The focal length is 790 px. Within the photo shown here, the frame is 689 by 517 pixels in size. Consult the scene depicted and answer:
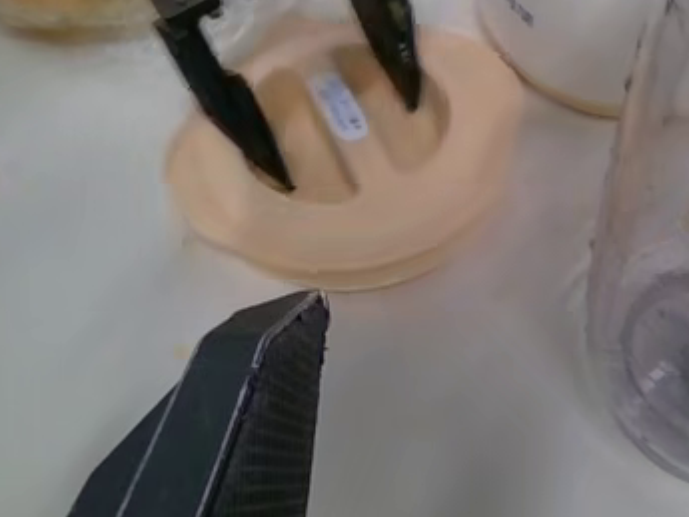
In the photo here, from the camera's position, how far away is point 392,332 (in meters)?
0.278

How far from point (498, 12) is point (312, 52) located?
89 mm

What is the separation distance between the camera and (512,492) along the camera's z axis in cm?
24.1

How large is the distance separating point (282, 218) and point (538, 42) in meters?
0.139

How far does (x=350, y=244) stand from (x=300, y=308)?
19.5 cm

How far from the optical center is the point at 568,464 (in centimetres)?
24.6

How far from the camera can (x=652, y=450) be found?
0.247m

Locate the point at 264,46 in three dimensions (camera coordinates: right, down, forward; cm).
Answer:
(-3.2, -8.7, 33.4)

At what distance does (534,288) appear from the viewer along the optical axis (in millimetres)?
287

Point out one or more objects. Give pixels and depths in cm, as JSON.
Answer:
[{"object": "flat round cream plastic lid", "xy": [340, 158], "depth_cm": 30.6}]

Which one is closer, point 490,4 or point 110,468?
point 110,468

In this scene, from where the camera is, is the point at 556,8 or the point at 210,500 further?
the point at 556,8

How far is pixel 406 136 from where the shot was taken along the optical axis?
31.0 centimetres

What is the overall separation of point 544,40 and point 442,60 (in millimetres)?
46

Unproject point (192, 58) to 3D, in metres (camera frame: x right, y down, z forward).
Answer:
(-0.049, -0.066, 0.269)

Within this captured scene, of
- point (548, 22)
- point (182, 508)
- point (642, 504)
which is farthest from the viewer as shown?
point (548, 22)

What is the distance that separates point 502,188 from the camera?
0.316 meters

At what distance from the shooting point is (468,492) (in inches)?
9.53
